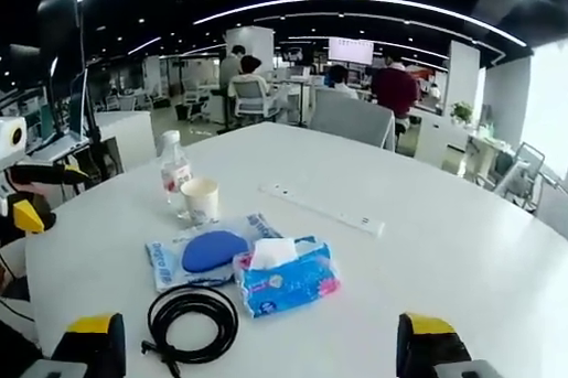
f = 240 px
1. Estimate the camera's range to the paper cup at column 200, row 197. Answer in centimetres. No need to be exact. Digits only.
40
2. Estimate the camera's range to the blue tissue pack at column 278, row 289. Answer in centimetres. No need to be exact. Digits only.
30
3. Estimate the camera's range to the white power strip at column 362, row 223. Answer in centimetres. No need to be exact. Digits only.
46
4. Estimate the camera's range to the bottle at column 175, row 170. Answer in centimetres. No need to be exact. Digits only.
42
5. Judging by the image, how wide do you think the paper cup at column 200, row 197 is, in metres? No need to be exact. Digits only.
0.06
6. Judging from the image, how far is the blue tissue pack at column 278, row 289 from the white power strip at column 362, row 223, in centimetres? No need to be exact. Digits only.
26
